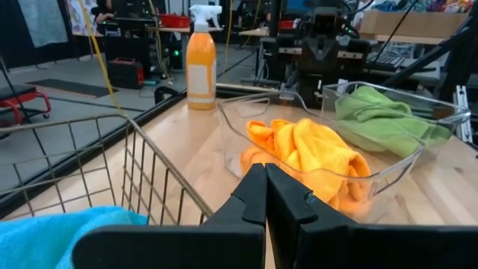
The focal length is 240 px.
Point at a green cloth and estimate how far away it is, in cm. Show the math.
Location: (377, 116)
Opposite edges: (335, 102), (420, 143)
Apparent span = √((420 - 335)² + (143 - 102)²) = 94 px
Real span ≈ 17.9 cm
Depth = focal length · real span / apparent span = 240 · 17.9 / 94 = 45.7 cm
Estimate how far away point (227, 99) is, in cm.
76.3
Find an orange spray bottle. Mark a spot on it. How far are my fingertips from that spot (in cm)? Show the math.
Where the fingertips would meet: pixel (263, 179), depth ≈ 11.0 cm
Orange spray bottle: pixel (202, 47), depth ≈ 60.0 cm
Forward = object depth - fingertip depth = 60.0 - 11.0 = 49.0 cm
Right of the fingertips ≈ -10.6 cm
Down from the fingertips ≈ -24.2 cm
Total distance = √(forward² + right² + down²) = √(49.0² + (-10.6)² + (-24.2)²) = 55.7 cm
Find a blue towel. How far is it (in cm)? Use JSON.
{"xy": [39, 238], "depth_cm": 17.0}
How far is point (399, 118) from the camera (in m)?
0.479
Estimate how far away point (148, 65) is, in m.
4.301
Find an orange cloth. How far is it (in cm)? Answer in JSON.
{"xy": [302, 145], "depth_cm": 32.2}
